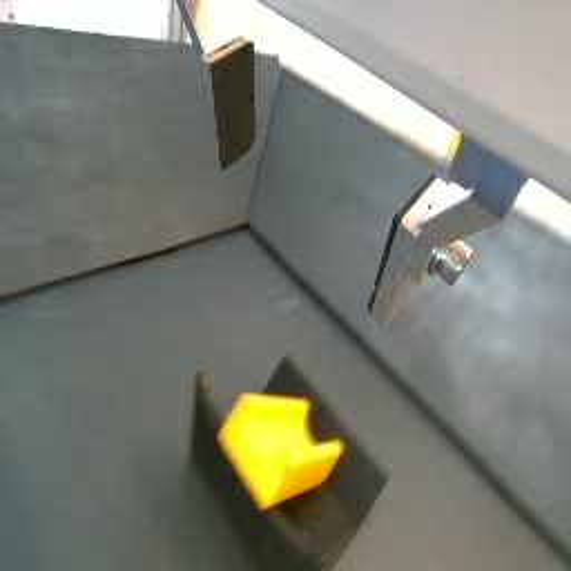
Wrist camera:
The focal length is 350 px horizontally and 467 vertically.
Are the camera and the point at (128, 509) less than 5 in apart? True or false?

false

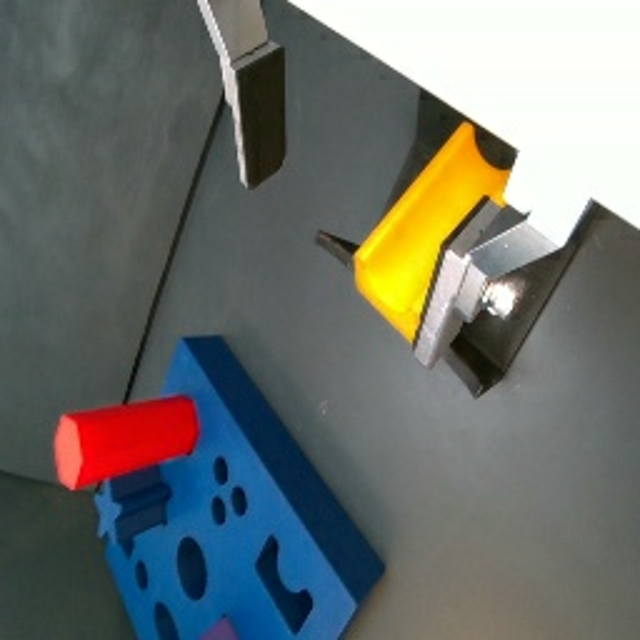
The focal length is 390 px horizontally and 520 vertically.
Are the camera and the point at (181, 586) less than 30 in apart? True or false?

true

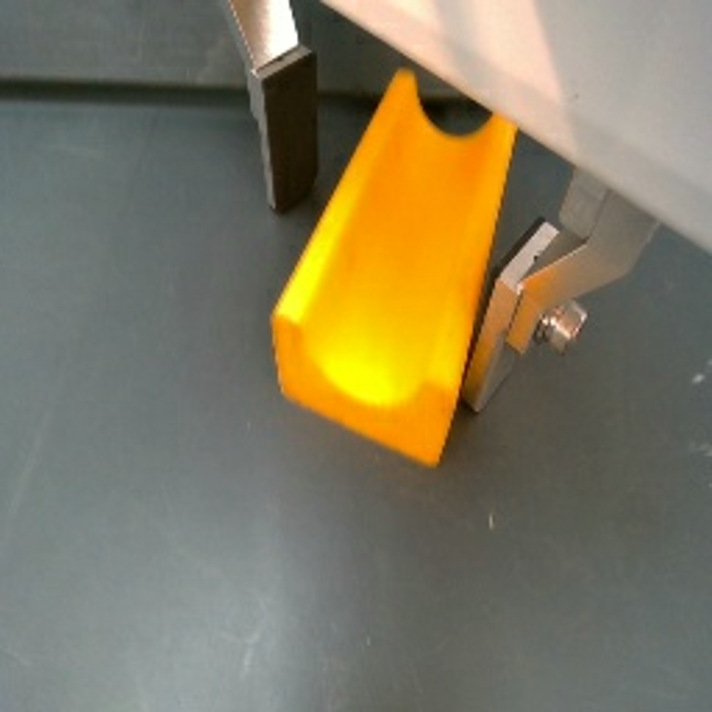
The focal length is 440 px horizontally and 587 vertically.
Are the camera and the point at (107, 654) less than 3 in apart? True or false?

false

